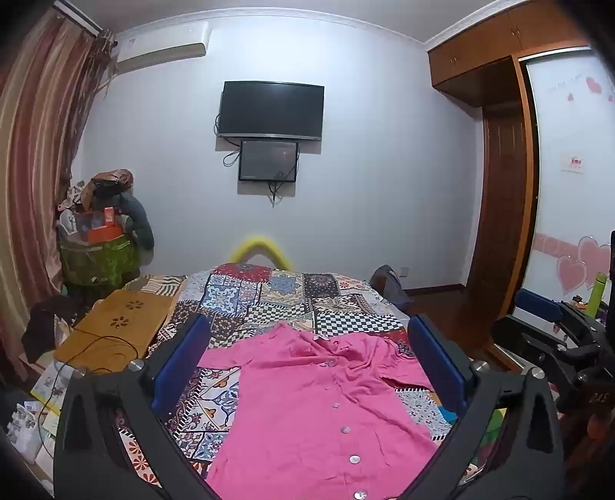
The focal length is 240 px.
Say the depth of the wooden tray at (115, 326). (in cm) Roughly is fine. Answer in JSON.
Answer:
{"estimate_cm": 57}
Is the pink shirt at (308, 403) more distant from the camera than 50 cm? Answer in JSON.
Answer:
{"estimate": false}
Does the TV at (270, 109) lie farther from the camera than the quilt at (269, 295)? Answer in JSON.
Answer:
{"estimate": true}
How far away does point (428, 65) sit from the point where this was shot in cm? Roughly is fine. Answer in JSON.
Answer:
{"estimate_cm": 157}
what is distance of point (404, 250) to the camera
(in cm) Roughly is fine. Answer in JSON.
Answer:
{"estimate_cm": 200}
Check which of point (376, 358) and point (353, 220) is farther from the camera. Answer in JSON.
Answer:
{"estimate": "point (353, 220)"}
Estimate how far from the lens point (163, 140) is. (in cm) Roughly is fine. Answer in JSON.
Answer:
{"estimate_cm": 140}
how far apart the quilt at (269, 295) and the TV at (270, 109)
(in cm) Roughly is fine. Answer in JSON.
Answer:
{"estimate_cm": 128}
